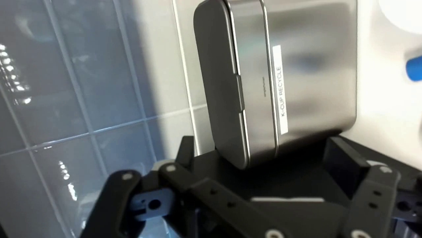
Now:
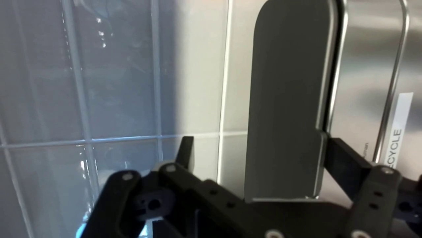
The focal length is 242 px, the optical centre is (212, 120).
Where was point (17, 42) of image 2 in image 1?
[25, 67]
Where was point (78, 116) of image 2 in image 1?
[80, 115]
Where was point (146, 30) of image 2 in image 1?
[118, 41]
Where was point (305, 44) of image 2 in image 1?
[218, 30]
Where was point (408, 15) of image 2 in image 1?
[264, 6]
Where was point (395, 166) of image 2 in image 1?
[283, 88]
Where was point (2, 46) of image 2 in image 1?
[15, 72]
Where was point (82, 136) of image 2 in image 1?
[86, 130]
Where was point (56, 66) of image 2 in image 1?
[57, 80]
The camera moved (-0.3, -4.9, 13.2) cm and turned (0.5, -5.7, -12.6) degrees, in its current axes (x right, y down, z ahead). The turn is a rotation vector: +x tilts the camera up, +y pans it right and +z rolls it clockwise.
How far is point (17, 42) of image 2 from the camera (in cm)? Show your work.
In image 1: (25, 67)
Lens distortion: small
Corrected for the turn = (25, 67) rotated by (-0.5, 5.7, 12.6) degrees = (75, 38)
Shift in x = 75 - 17 = 58 px
Pixels from centre = 75 - 212 = -137 px
Depth = (focal length × move right - pixels from centre × move ahead) / shift = (242 × (-0.3) - (-137) × 13.2) / 58 = (-72.6 - (-1808.4)) / 58 = 1735.8 / 58 = 29.9 cm
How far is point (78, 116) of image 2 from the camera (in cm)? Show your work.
In image 1: (80, 115)
Lens distortion: small
Corrected for the turn = (80, 115) rotated by (-0.5, 5.7, 12.6) degrees = (113, 93)
Shift in x = 113 - 78 = 35 px
Pixels from centre = 113 - 212 = -99 px
Depth = (focal length × move right - pixels from centre × move ahead) / shift = (242 × (-0.3) - (-99) × 13.2) / 35 = (-72.6 - (-1306.8)) / 35 = 1234.2 / 35 = 35.3 cm
